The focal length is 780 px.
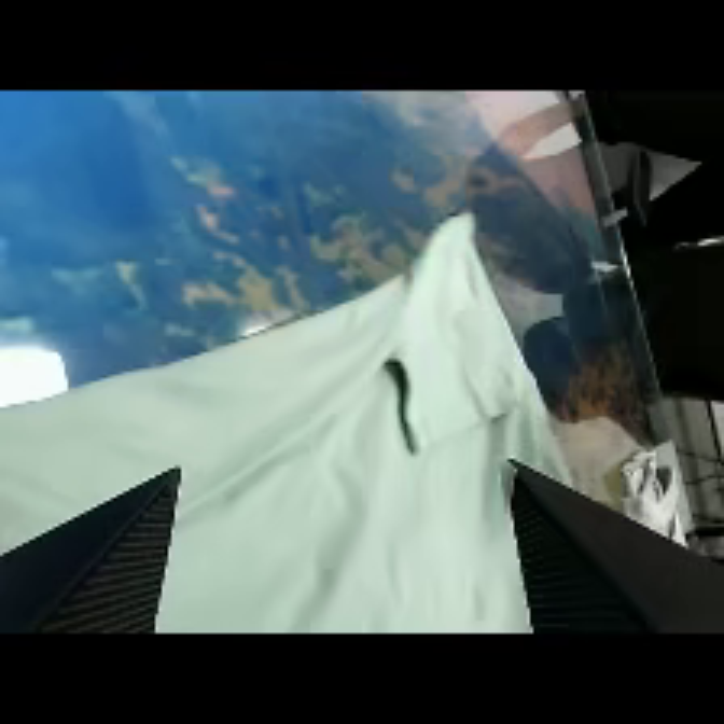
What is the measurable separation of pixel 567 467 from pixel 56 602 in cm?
78.0

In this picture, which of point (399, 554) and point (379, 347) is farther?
point (379, 347)

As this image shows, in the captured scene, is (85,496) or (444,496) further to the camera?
(444,496)

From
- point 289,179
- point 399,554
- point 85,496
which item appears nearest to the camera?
point 399,554

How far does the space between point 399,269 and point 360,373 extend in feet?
0.39

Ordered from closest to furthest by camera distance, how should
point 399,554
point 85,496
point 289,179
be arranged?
point 399,554 < point 85,496 < point 289,179

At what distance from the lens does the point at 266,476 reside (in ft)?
1.50

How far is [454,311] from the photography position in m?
0.68

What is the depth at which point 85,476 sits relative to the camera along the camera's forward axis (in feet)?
1.20

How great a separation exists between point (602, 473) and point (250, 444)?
1.936 feet

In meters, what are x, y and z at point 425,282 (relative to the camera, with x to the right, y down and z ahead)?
(0.073, -0.076, 0.646)

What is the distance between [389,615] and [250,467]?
341mm

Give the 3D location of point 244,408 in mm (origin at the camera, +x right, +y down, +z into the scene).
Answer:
(-54, 20, 452)

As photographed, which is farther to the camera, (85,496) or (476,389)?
(476,389)

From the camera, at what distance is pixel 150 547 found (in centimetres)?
14.2

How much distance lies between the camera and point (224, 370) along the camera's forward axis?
1.471ft

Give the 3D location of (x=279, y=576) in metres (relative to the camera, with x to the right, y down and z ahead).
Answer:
(-0.033, 0.117, 0.448)

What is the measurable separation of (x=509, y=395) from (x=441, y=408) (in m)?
0.13

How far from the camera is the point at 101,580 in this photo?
120mm

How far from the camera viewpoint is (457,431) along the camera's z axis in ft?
2.10

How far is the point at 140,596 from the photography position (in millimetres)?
140

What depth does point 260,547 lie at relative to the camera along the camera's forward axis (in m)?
0.44
